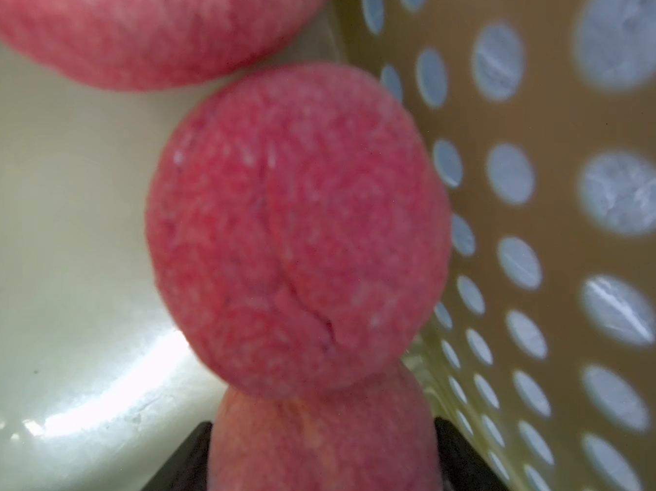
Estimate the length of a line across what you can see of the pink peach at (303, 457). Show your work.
Actual size ≈ 5.1 cm
Endpoints: (209, 457), (438, 457)
Size in pixels = 438 - 209 = 229 px
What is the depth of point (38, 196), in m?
0.081
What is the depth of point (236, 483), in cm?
6.8
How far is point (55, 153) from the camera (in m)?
0.078
